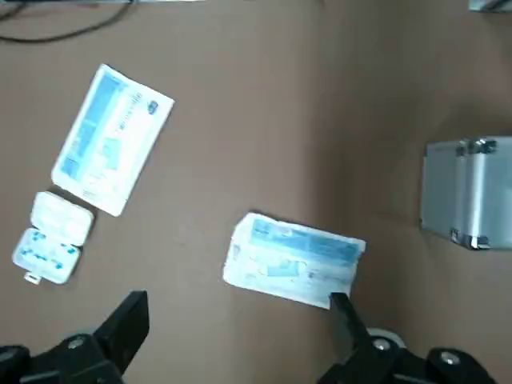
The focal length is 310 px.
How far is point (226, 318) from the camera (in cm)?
60.8
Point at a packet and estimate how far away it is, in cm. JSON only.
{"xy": [292, 259], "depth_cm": 57.8}
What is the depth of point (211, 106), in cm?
57.2
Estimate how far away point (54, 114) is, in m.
0.581
